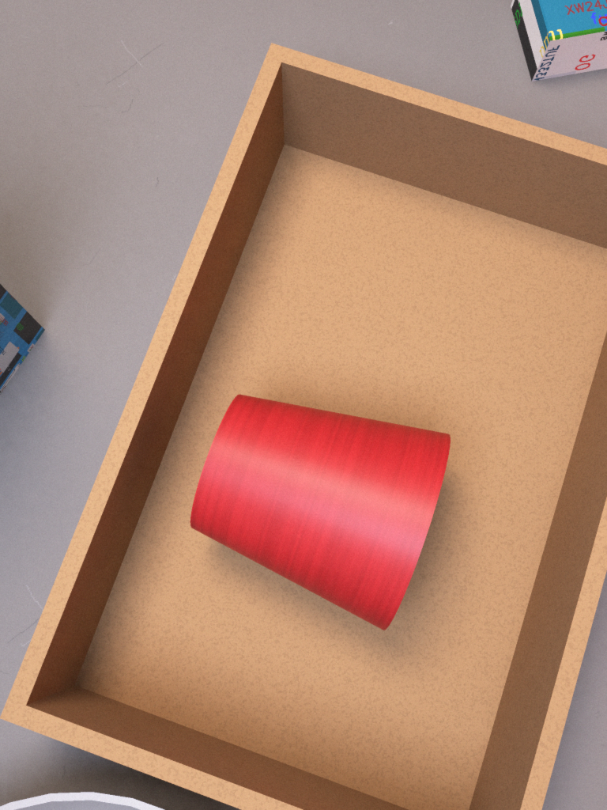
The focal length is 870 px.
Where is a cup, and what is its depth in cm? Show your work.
Pixel: (323, 499)
Edge pixels: (206, 462), (425, 535)
Apparent size = √((425 - 206)² + (535 - 462)²) = 231 px
True size ≈ 9.0 cm
Distance from the camera = focal length · true size / apparent size = 870 · 9.0 / 231 = 33.9 cm
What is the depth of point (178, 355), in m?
0.38
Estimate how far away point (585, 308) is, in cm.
43.4
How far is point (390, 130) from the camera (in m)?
0.41
